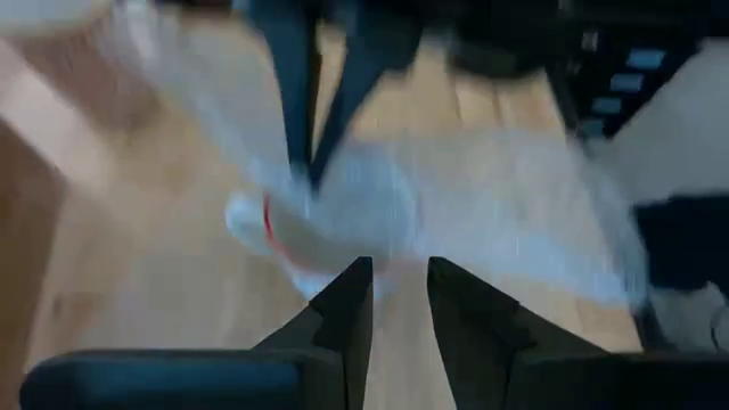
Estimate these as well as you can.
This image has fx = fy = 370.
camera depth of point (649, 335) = 0.290 m
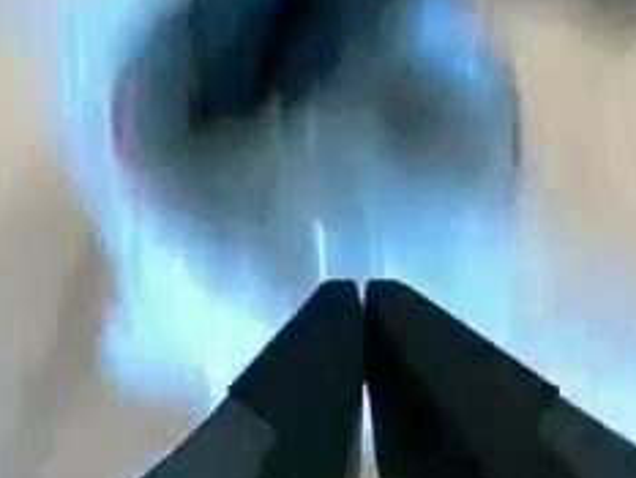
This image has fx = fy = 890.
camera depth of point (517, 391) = 0.077 m
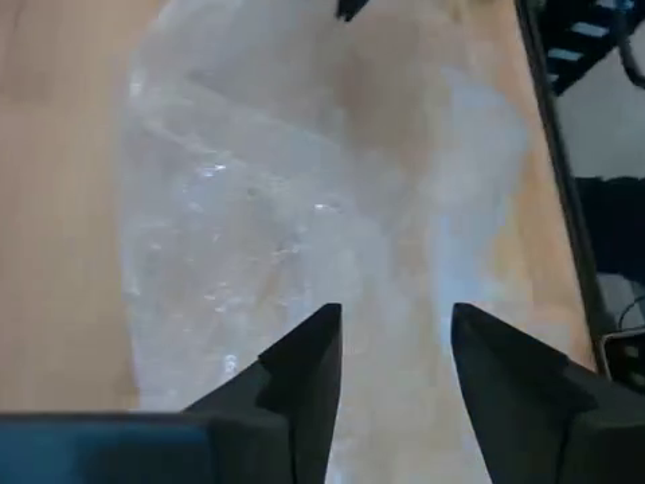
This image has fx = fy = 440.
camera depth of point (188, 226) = 0.272 m
